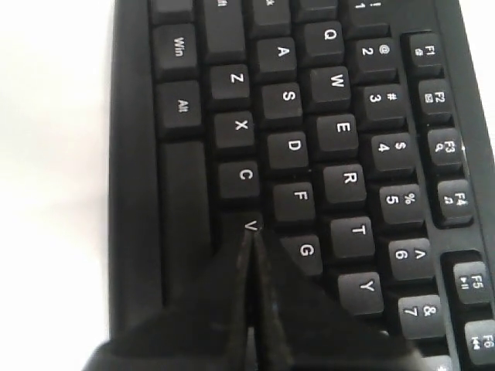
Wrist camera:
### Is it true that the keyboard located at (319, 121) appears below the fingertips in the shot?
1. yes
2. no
2. no

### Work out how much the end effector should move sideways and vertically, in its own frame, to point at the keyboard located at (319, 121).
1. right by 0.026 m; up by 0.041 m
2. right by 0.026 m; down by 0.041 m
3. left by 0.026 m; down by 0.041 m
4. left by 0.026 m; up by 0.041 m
1. right by 0.026 m; up by 0.041 m

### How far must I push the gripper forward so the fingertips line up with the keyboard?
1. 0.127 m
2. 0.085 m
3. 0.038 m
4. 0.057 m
3. 0.038 m

